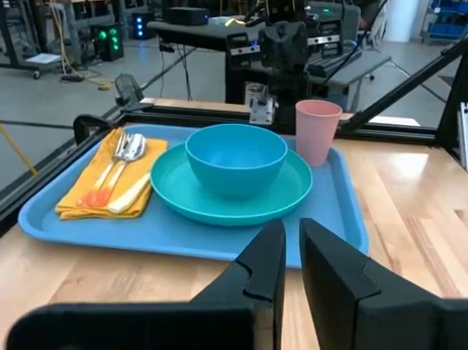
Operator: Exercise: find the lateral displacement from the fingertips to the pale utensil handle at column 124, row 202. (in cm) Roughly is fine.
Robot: 20 cm to the left
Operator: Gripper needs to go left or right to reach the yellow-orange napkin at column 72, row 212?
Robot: Left
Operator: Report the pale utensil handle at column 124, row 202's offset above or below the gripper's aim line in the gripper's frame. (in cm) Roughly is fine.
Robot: 14 cm down
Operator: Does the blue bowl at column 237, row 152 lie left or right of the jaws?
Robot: Left
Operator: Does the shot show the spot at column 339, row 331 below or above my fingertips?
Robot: Below
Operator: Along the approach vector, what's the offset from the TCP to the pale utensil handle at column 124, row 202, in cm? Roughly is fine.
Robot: 31 cm
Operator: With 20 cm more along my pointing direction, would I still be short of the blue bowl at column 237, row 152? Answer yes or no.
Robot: Yes
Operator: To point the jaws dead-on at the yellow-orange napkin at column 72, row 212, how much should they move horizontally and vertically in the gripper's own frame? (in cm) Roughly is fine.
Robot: 26 cm to the left / 14 cm down
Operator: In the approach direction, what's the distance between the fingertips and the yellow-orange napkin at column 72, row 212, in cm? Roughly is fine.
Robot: 29 cm
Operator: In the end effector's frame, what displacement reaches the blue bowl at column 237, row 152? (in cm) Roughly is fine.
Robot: 5 cm to the left / 10 cm down / 41 cm forward
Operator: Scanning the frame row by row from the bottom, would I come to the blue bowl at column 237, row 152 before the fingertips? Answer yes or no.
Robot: No
